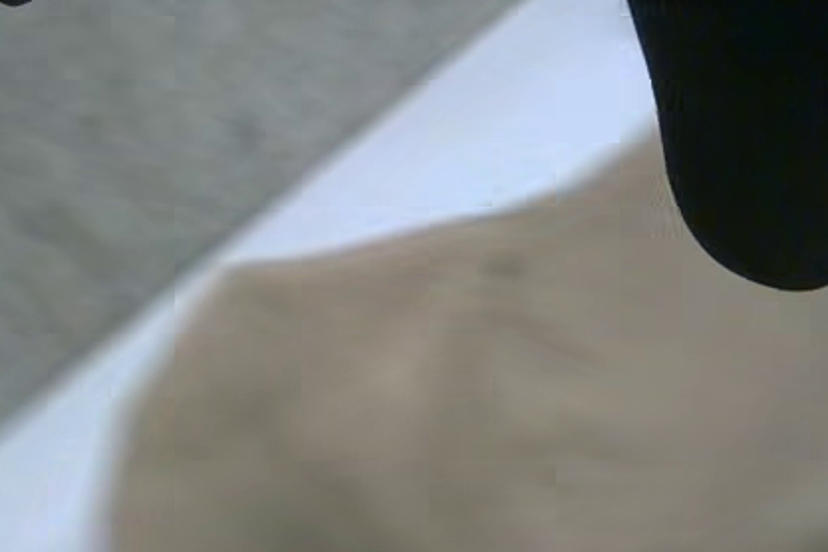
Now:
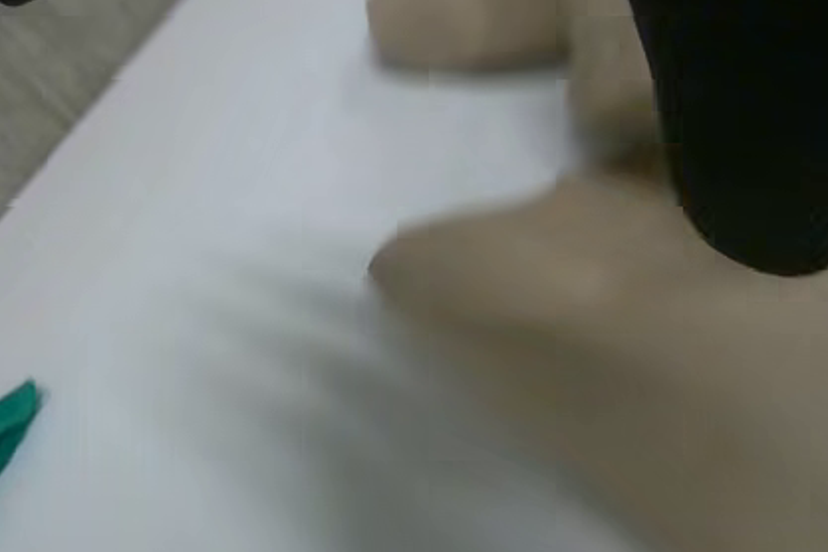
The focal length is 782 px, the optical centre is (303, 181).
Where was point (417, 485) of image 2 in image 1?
out of view
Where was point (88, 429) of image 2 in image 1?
out of view
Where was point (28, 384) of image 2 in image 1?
out of view
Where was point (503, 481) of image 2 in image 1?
out of view
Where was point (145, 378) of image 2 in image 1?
out of view
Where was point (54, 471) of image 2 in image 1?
out of view
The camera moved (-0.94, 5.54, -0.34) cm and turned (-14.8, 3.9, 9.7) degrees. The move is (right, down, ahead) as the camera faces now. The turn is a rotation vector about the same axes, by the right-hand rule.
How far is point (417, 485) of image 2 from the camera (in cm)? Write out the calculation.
Match in image 1: out of view, so can't triangulate
Depth by eye ≈ 24.2 cm
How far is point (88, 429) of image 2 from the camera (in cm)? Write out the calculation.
Match in image 1: out of view, so can't triangulate
Depth by eye ≈ 34.8 cm
